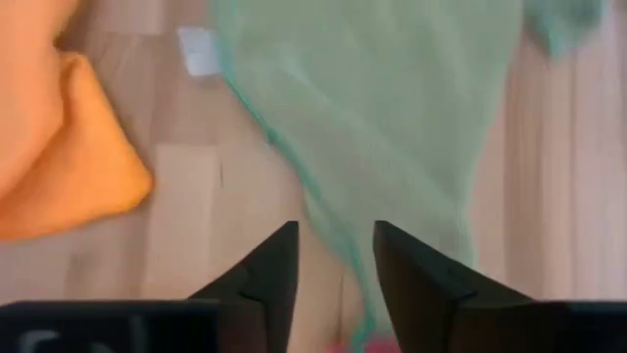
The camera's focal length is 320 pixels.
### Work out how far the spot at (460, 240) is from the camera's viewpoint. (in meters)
0.217 m

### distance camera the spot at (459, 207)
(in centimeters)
21.9 cm

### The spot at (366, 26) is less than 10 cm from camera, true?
No

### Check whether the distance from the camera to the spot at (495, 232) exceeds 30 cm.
No

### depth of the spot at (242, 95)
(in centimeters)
22.4 cm

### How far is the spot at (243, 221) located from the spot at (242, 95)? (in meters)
0.087 m

